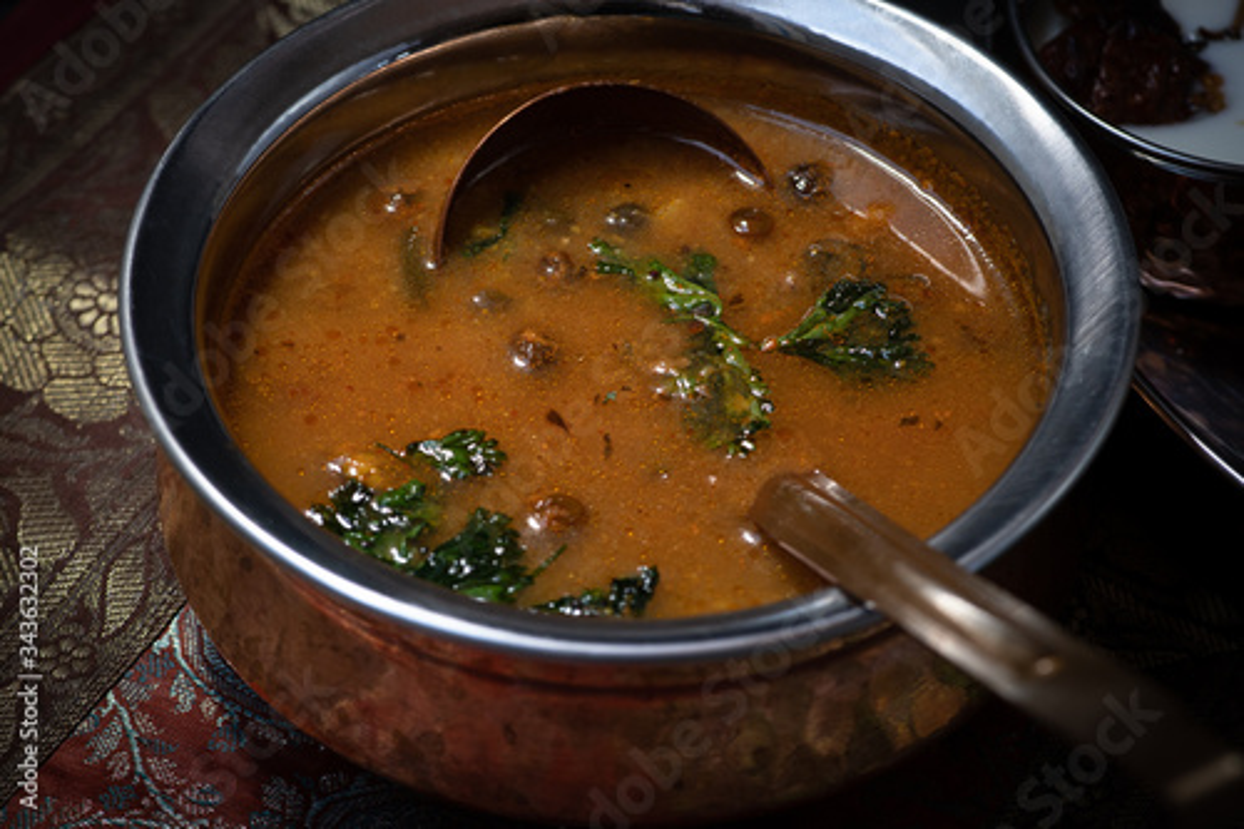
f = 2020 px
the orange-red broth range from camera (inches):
13.7
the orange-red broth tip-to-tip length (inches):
5.3
